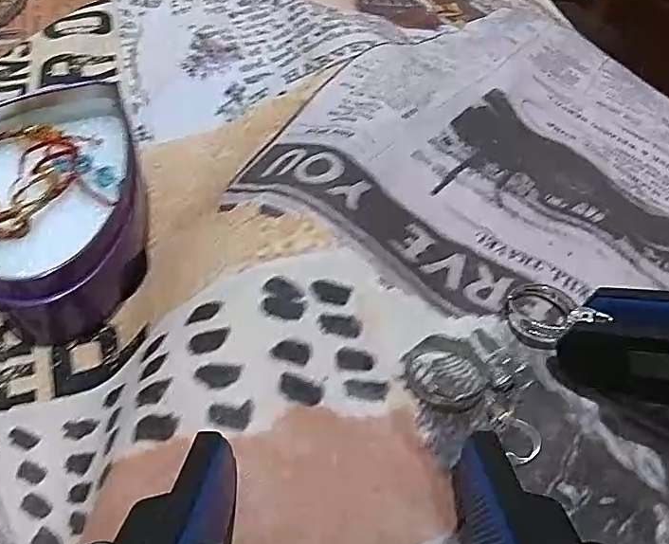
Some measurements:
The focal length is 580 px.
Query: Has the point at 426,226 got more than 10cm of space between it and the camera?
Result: Yes.
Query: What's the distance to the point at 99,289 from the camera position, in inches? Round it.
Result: Roughly 7in.
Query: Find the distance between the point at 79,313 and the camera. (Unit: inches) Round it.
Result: That's 7in.
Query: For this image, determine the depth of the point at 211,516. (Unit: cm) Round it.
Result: It's about 10cm away.
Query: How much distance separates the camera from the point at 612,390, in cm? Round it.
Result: Its depth is about 14cm.
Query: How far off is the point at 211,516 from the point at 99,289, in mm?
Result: 105mm or so.
